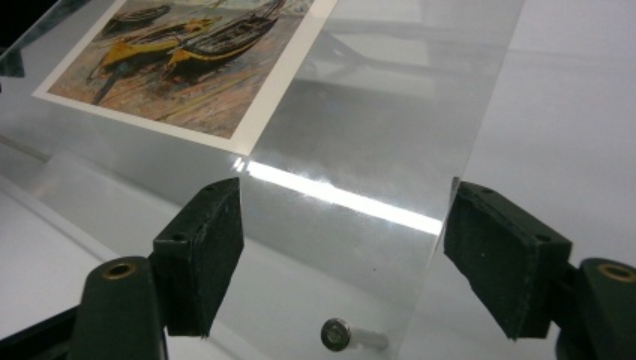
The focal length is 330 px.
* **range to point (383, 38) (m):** 0.26
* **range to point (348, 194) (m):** 0.19
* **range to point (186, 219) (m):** 0.07
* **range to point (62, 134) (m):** 0.30
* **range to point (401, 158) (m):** 0.19
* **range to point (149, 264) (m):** 0.06
